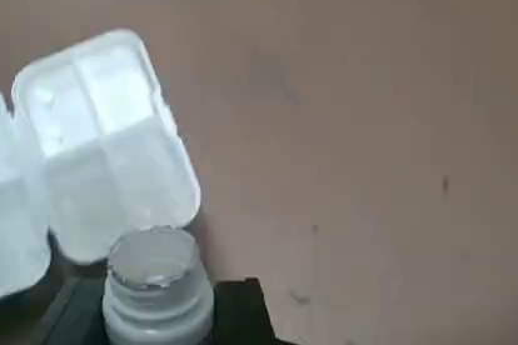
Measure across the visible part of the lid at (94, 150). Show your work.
Physical size ≈ 7.1 cm
Opposite edges: (44, 170), (173, 119)
Size in the image = √((173 - 44)² + (170 - 119)²) = 139 px
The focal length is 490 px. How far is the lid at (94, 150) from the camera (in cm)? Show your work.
Depth = focal length · physical size / size in the image = 490 · 7.1 / 139 = 25.0 cm
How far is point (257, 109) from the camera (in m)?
0.273
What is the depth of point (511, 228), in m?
0.262
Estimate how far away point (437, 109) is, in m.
0.277
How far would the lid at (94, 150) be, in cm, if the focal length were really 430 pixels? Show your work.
Depth = focal length · physical size / size in the image = 430 · 7.1 / 139 = 22.0 cm
